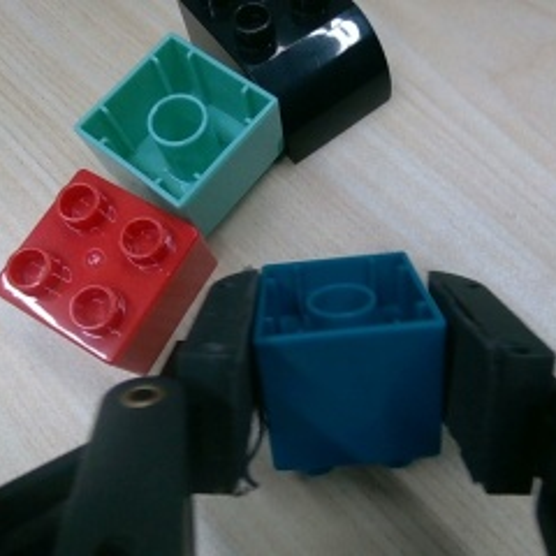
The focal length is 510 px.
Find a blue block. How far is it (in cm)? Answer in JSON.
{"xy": [348, 348], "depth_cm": 7.7}
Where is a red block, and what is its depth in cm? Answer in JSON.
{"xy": [100, 267], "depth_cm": 10.2}
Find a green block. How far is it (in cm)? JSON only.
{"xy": [188, 128], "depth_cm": 11.4}
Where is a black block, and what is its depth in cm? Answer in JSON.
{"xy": [302, 59], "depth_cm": 11.6}
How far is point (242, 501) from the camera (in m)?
0.105
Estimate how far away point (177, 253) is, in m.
0.102
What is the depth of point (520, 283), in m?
0.116
